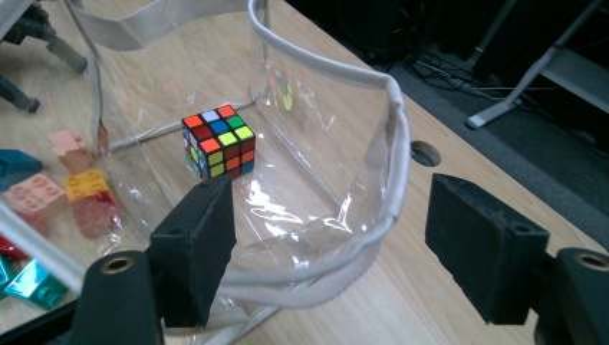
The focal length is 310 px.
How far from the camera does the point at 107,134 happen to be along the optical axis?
11.75 inches

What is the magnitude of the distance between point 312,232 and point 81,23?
25.6cm

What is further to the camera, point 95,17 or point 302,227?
point 302,227

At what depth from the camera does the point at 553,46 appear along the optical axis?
1.498m

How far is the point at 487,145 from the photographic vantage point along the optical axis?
5.069 feet

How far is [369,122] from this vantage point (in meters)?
0.460

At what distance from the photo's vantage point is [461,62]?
2.052 metres

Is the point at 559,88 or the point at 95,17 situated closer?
the point at 95,17

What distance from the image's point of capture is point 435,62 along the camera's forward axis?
1.981 metres

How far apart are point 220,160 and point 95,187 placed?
0.117 meters

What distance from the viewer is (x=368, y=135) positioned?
442 mm

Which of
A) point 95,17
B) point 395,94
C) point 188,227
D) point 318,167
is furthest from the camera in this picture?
point 318,167

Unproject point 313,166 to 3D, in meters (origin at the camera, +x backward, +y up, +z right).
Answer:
(-0.386, 0.008, 0.012)

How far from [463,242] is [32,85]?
1.628 feet

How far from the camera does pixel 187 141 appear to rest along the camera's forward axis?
0.324 metres

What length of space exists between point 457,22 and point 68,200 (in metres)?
2.289

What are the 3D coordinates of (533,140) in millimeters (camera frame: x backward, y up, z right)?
(-1647, 172, 1218)

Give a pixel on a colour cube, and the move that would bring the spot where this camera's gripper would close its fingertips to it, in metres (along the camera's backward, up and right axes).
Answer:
(219, 140), offset (-0.194, 0.038, -0.092)
